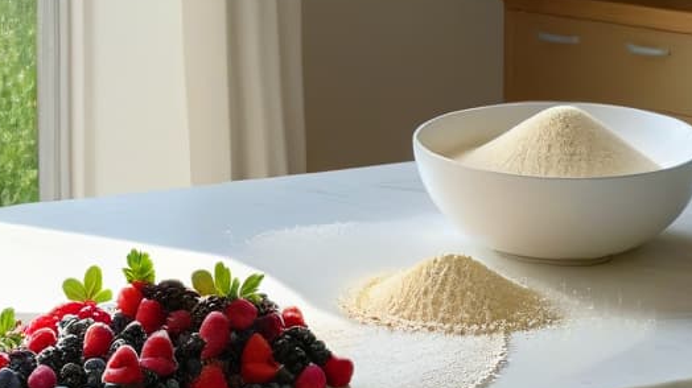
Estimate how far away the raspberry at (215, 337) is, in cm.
145.2
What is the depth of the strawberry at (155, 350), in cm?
142.6
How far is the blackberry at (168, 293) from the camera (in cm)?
149.0
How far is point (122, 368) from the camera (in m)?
1.41
